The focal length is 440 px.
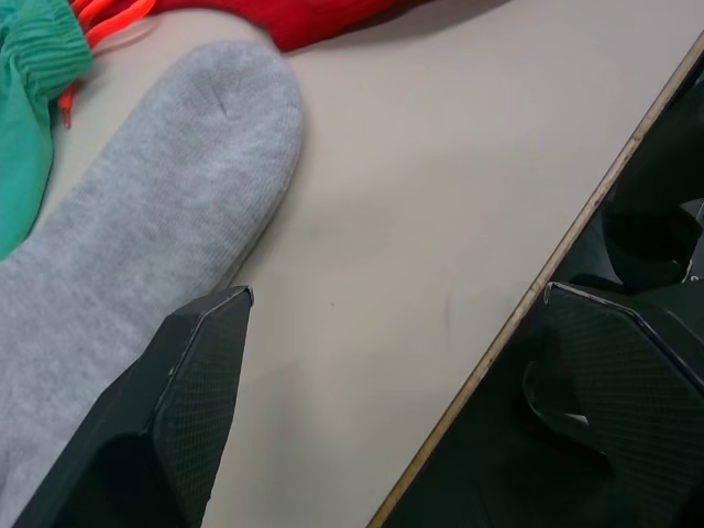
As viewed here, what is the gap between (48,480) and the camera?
0.054m

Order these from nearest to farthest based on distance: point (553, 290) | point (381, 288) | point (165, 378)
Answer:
point (165, 378) → point (553, 290) → point (381, 288)

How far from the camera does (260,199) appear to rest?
5.30 inches

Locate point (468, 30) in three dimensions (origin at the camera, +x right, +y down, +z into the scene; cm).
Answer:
(4.4, -8.9, 16.4)

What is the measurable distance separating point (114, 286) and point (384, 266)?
8.2cm

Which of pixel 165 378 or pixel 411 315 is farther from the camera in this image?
pixel 411 315

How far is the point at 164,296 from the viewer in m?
0.126

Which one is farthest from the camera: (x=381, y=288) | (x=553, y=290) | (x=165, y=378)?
(x=381, y=288)

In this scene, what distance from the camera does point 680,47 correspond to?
0.136 m

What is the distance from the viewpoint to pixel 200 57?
0.541 feet

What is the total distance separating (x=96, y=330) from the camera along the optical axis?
126 millimetres

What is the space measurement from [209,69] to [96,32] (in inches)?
4.25

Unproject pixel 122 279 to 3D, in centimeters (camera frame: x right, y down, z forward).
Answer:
(-7.0, 0.5, 13.1)

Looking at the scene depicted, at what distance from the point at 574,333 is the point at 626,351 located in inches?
0.69

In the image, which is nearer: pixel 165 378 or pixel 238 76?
pixel 165 378

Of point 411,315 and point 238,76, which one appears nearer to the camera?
point 411,315

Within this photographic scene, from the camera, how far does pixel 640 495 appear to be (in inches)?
2.69

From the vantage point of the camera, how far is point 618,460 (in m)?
0.074

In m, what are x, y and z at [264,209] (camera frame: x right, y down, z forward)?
(-0.027, -0.016, 0.133)

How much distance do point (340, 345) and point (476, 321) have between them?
0.039 metres

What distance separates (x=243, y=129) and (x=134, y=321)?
7.3cm

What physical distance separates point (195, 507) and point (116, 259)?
9.3cm

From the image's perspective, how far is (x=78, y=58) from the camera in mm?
200
